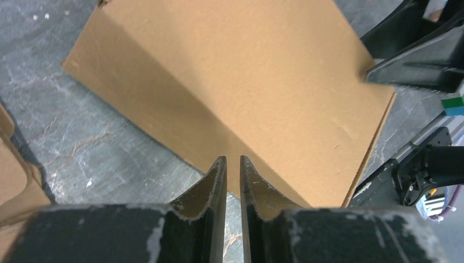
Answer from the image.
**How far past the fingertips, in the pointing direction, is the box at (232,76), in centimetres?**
Around 6.7 cm forward.

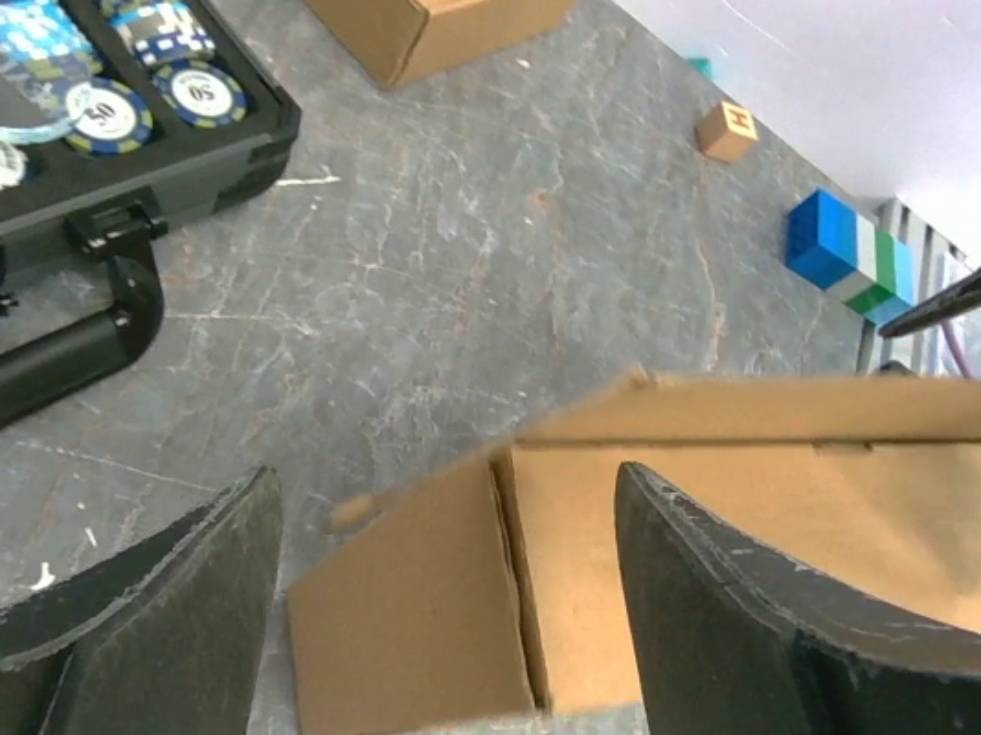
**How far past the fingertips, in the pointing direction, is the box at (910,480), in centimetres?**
Around 4.9 cm forward.

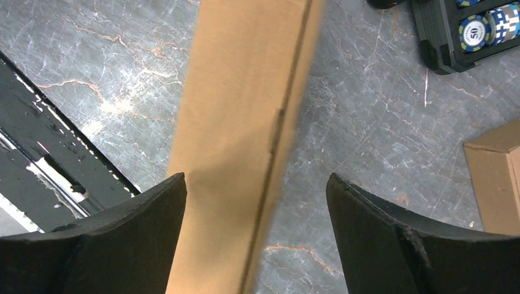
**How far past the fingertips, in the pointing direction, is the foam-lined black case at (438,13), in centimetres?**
Around 22.3 cm forward.

